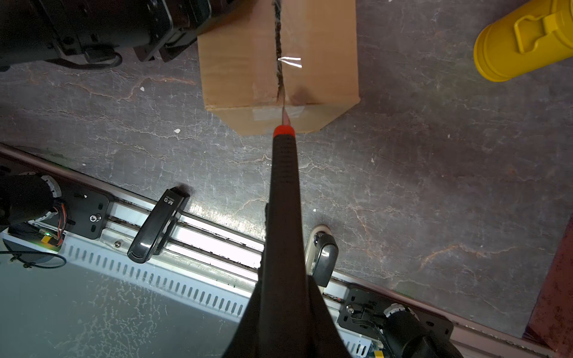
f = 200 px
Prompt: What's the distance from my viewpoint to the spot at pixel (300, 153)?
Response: ~13.1 inches

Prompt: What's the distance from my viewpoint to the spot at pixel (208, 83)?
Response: ~6.4 inches

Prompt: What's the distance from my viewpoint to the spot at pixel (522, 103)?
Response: ~13.7 inches

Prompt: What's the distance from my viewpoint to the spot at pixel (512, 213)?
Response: ~14.1 inches

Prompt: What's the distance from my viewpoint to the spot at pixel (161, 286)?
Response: ~13.0 inches

